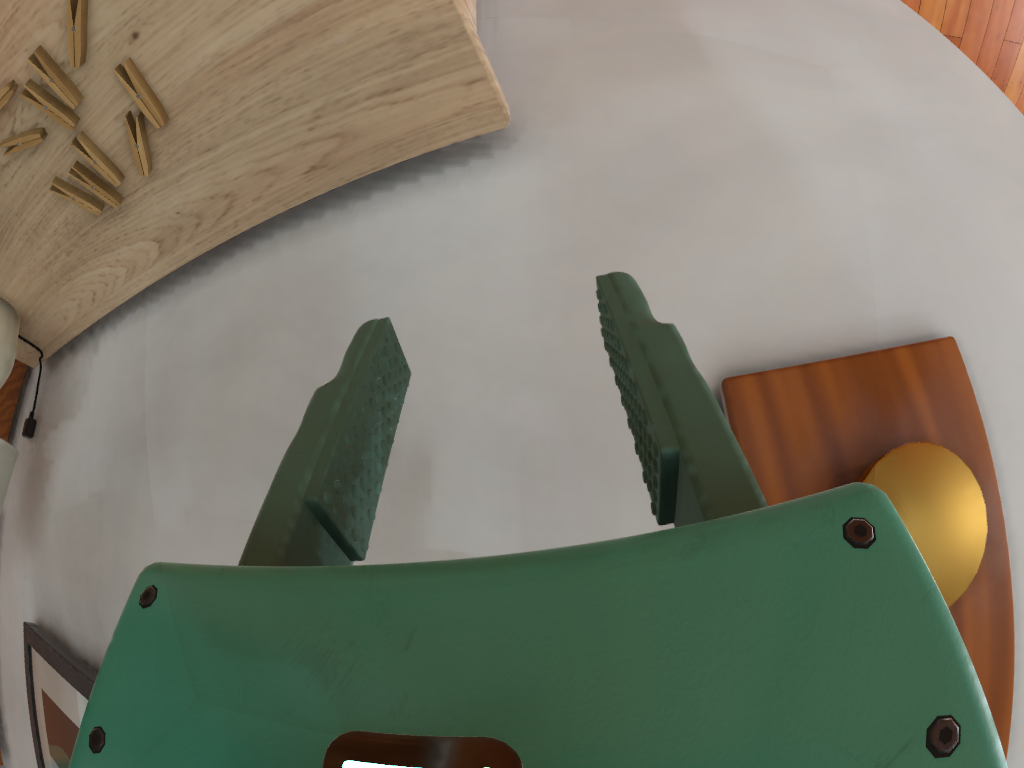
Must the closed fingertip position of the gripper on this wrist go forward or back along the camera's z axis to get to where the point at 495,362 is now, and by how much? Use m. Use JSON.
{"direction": "forward", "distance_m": 0.147}

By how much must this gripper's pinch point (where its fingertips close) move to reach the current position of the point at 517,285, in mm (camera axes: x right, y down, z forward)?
(8, -44, 165)

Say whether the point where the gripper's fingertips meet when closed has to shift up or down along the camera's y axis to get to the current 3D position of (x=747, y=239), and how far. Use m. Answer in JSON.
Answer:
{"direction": "up", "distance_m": 0.072}

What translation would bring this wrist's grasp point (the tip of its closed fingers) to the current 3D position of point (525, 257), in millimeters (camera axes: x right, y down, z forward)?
(14, -66, 172)

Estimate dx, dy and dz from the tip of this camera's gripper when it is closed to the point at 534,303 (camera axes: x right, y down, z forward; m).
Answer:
(0.019, -0.030, 0.155)

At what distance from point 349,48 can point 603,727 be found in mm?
376

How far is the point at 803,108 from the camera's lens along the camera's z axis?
11.56 inches

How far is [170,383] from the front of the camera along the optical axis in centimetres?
41.4

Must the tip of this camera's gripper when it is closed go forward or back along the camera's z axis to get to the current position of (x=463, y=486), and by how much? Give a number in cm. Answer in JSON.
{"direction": "forward", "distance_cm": 12.3}

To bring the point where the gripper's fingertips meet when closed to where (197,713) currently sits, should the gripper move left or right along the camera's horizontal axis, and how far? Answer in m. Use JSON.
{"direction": "left", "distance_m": 0.032}

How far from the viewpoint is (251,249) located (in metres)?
0.447

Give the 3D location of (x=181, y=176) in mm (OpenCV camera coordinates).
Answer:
(-316, -198, 338)

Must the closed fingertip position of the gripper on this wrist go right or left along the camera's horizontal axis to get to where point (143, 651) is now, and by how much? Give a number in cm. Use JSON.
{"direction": "left", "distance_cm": 4.6}

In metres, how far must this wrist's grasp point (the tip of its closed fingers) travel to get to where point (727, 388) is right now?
0.144

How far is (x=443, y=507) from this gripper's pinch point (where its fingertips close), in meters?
0.158

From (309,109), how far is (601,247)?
0.257 m

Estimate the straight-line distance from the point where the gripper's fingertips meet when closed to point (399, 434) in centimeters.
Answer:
17.3

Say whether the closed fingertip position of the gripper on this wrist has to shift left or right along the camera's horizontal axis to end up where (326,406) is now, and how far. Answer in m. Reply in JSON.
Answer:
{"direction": "left", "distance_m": 0.038}

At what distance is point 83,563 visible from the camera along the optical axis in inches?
14.86

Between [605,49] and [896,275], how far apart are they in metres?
0.361
